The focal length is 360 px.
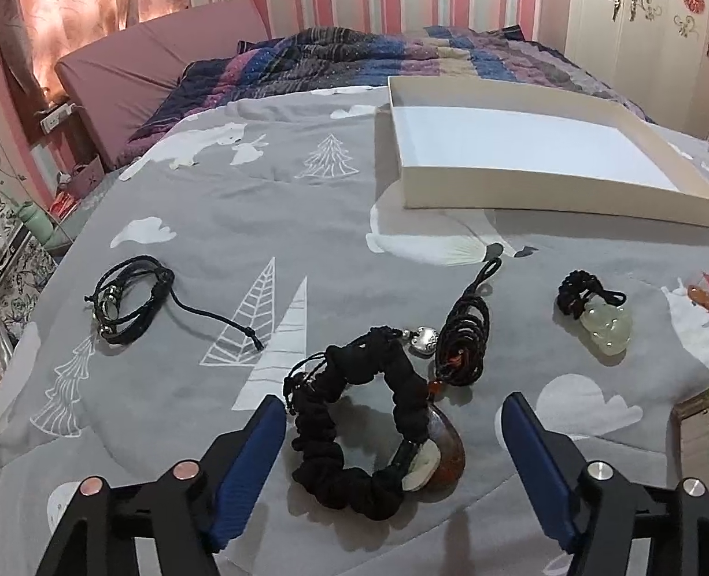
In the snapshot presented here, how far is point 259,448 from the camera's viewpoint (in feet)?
0.303

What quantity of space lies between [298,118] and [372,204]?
0.206 metres

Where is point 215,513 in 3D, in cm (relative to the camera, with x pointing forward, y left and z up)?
(6.2, 3.1, -4.7)

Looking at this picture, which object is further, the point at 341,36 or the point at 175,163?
the point at 341,36

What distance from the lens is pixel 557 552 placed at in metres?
0.097

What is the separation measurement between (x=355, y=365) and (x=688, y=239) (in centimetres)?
30.7

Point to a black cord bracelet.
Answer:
(128,299)

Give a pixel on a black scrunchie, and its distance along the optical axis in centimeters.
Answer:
(359, 420), 15.0 centimeters

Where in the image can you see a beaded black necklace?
(466, 334)

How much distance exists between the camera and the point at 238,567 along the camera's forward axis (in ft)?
0.354

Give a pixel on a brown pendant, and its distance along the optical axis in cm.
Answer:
(446, 451), 12.9 cm

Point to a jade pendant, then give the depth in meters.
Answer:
[605, 327], 0.159 meters

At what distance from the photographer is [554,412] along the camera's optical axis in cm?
14.0

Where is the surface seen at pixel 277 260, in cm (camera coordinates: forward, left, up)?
(22.2, 4.9, 1.7)

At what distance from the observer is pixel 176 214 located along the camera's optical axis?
0.274 meters

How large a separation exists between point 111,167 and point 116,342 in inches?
55.26

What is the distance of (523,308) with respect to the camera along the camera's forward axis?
181 mm

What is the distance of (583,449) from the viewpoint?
12.5cm

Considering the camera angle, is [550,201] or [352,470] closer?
[352,470]

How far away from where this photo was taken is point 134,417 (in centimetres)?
15.6

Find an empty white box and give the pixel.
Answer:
(554, 194)

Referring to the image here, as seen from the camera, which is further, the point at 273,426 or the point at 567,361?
the point at 567,361

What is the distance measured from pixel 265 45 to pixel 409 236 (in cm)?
221.5
